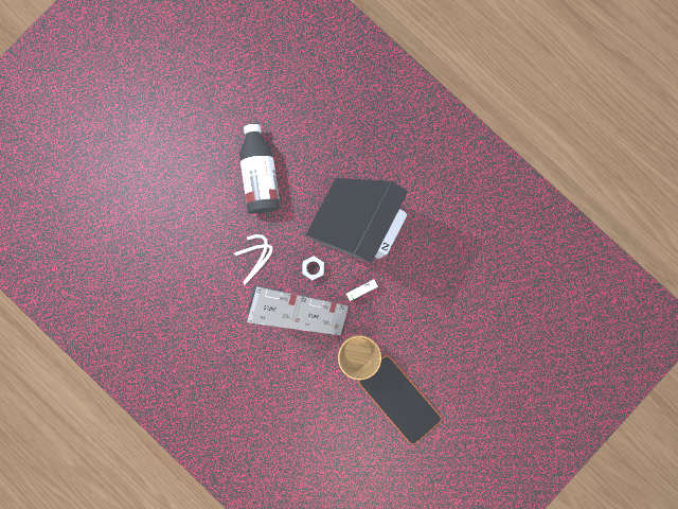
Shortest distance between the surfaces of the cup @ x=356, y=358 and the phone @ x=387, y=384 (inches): 0.4 in
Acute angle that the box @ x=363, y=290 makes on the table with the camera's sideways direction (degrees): 27 deg
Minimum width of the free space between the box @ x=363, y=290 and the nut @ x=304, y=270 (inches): 2.1 in
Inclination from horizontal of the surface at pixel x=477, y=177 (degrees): 0 deg
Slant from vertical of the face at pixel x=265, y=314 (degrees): 42 deg
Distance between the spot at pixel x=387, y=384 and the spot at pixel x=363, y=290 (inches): 7.0 in
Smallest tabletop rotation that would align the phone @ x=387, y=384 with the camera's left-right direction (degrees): 49 deg
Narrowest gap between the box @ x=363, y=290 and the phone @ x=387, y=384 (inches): 4.6 in
